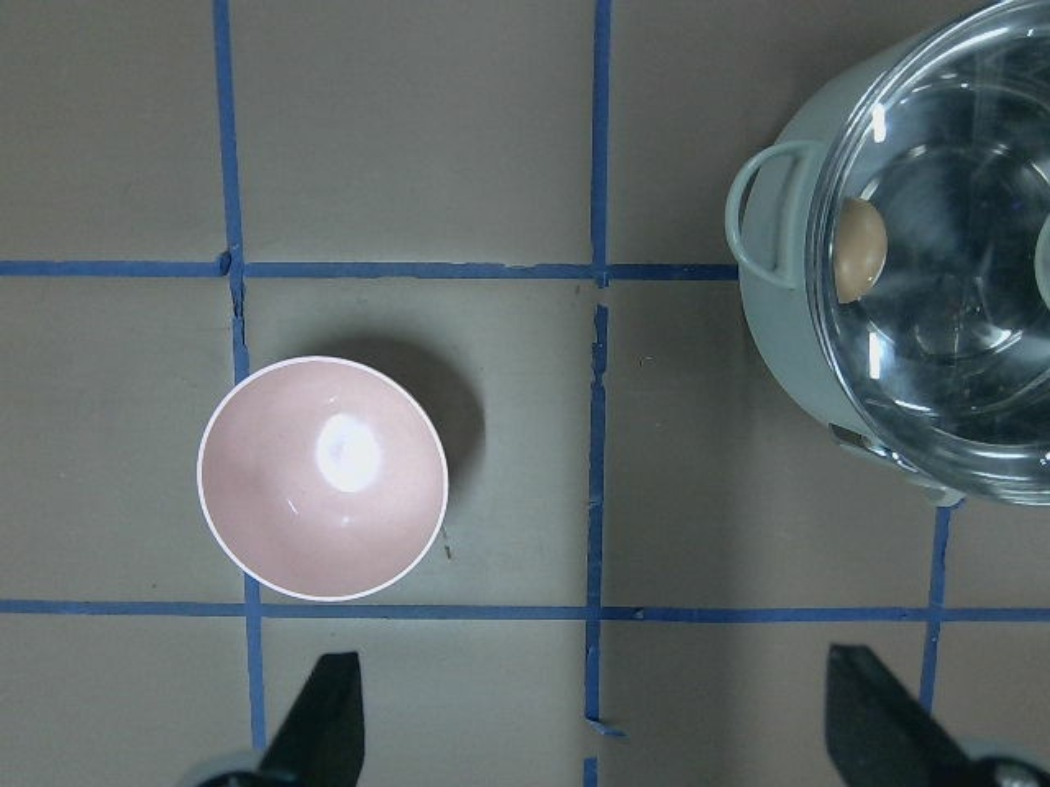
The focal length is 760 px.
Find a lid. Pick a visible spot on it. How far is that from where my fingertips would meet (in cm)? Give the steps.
Where the fingertips would meet: pixel (588, 669), depth: about 16.0 cm
Lid: pixel (927, 236), depth: about 46.3 cm
Ahead = object depth - fingertip depth = 46.3 - 16.0 = 30.3 cm
Right of the fingertips: about 23.0 cm
Down from the fingertips: about -15.5 cm
Straight-line distance = sqrt(ahead^2 + right^2 + down^2) = sqrt(30.3^2 + 23.0^2 + (-15.5)^2) = 41.1 cm
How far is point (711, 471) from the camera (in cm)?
51.9
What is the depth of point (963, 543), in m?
0.526
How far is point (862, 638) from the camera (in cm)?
53.8
